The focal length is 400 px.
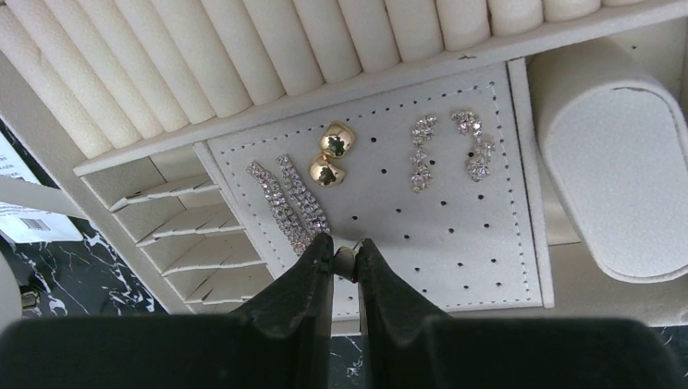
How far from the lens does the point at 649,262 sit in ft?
0.391

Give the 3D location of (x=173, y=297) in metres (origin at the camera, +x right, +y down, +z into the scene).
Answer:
(-0.083, 0.050, 0.195)

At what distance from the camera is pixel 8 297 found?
0.351 metres

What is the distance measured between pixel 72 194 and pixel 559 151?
6.87 inches

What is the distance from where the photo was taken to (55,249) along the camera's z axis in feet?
1.141

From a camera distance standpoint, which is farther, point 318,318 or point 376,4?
point 376,4

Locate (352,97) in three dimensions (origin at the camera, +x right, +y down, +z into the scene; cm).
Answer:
(0.3, -2.9, 11.8)

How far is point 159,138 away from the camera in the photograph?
0.492ft

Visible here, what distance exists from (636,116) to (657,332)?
0.224m

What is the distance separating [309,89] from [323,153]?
0.070 feet

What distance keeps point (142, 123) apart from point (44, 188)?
0.046 metres

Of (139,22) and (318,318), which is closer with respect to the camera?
(318,318)

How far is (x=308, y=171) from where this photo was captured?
0.137 m

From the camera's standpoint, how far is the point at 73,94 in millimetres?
151

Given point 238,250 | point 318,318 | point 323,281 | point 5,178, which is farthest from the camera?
point 238,250

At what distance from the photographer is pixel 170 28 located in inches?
4.97

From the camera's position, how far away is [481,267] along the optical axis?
5.70 inches

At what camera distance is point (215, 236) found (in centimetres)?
19.8

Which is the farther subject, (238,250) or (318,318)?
(238,250)

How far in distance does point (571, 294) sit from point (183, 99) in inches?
6.28

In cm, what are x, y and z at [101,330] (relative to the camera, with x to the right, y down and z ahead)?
(-2.0, 1.1, 3.3)

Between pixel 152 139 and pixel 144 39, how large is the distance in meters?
0.037

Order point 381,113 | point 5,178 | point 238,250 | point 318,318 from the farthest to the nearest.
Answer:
point 238,250, point 5,178, point 381,113, point 318,318
